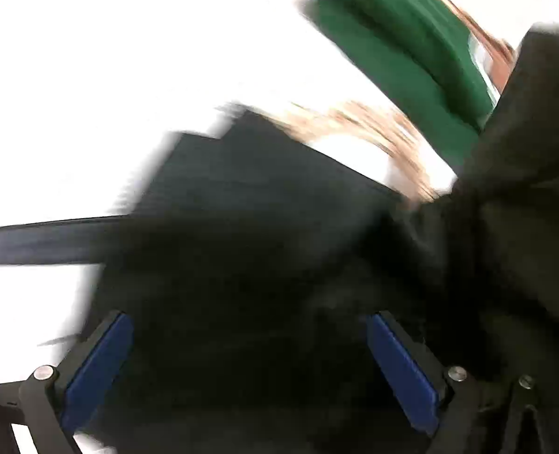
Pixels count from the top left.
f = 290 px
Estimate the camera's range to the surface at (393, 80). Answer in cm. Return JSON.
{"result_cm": 23.9}

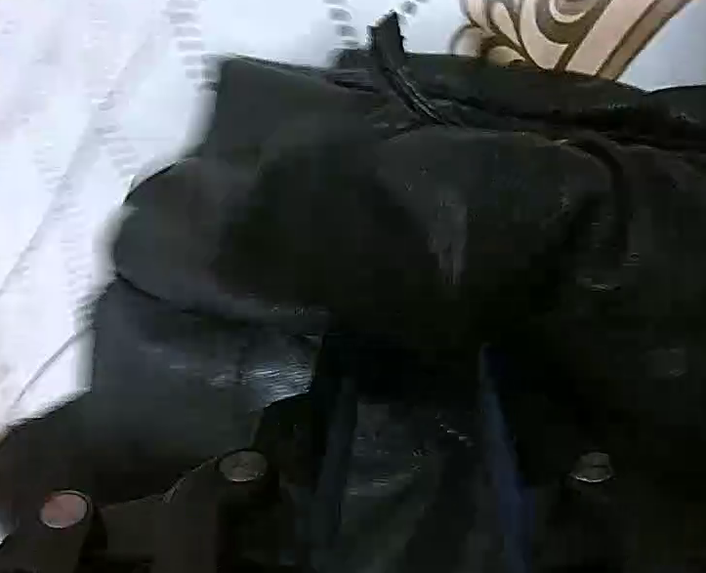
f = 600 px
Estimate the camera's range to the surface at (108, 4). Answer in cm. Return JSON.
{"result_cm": 18.8}

